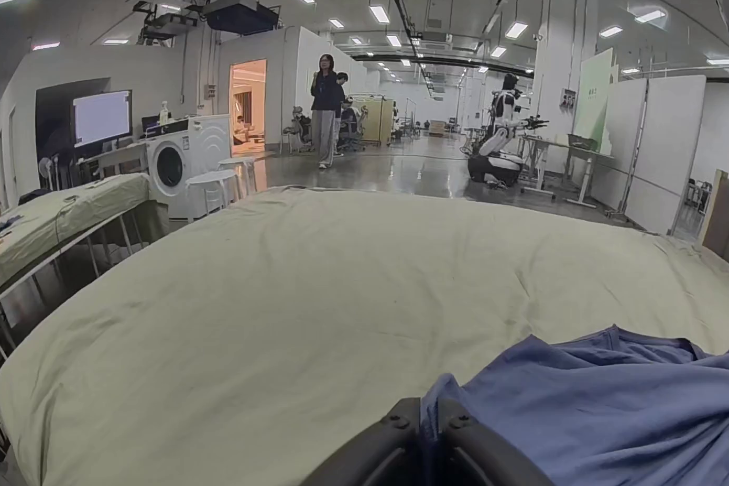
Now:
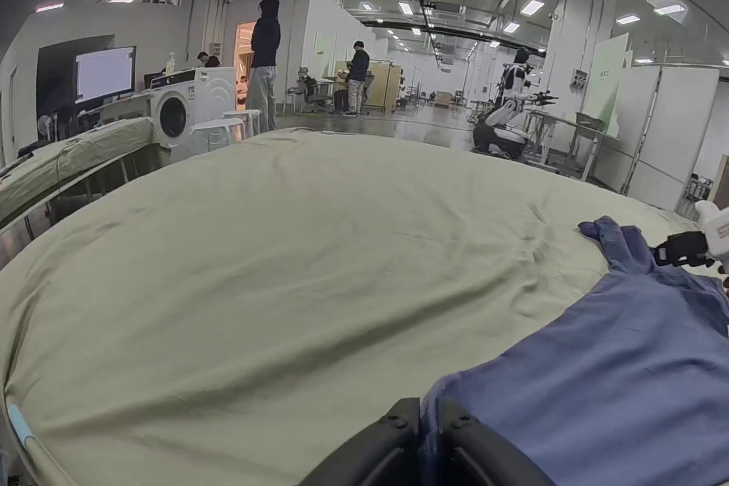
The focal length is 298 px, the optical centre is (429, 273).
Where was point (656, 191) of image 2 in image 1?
[653, 206]
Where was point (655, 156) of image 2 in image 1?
[650, 169]
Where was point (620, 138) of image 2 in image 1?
[614, 155]
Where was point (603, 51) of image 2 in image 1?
[589, 68]
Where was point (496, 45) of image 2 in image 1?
[484, 70]
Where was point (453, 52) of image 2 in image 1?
[443, 80]
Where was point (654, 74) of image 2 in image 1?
[642, 86]
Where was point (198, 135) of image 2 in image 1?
[194, 188]
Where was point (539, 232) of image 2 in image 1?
[522, 312]
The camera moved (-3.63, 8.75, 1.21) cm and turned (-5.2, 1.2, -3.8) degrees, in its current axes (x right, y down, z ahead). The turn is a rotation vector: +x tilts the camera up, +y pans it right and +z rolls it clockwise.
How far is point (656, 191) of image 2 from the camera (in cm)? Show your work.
Match in image 1: (653, 206)
Lens distortion: too large to triangulate
Estimated depth ≈ 251.7 cm
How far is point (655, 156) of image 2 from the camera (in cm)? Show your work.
Match in image 1: (650, 169)
Lens distortion: too large to triangulate
Estimated depth ≈ 250.4 cm
